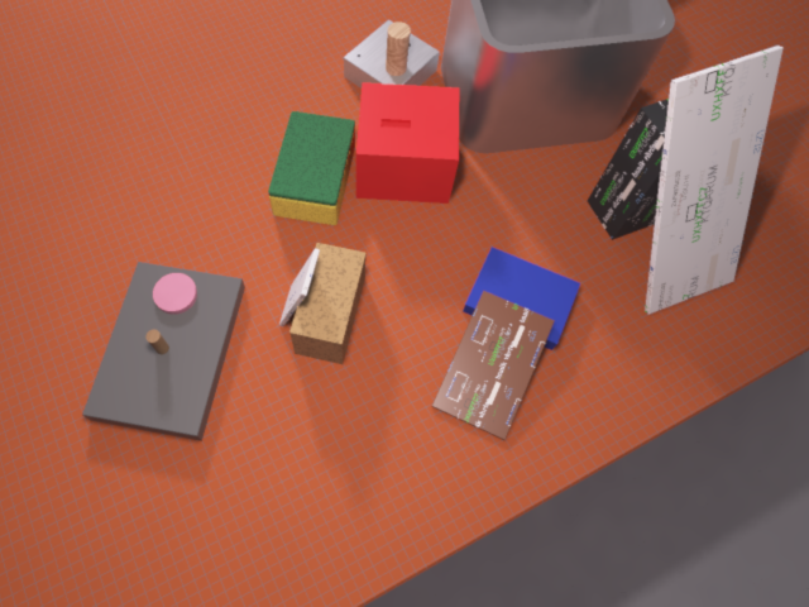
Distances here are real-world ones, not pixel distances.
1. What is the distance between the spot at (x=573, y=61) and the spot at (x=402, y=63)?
roughly 0.168 m
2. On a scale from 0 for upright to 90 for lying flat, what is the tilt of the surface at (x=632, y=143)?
roughly 0 deg
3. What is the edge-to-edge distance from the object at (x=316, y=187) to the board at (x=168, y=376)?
roughly 0.077 m
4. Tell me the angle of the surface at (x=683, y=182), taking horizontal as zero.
roughly 60 deg
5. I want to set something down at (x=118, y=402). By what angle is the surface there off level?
roughly 0 deg
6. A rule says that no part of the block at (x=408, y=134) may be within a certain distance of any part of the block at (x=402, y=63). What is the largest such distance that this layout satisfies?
roughly 0.030 m
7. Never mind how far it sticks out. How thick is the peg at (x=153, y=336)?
roughly 0.011 m
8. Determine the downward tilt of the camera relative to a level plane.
roughly 65 deg
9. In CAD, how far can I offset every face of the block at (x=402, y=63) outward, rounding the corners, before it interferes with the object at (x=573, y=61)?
roughly 0.005 m
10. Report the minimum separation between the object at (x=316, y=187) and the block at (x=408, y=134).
roughly 0.005 m
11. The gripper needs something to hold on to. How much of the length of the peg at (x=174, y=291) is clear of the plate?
roughly 0.007 m
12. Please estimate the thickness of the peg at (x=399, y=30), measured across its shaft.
roughly 0.021 m
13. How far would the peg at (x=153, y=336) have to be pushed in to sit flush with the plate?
roughly 0.027 m
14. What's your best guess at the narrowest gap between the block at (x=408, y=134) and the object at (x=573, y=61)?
roughly 0.008 m
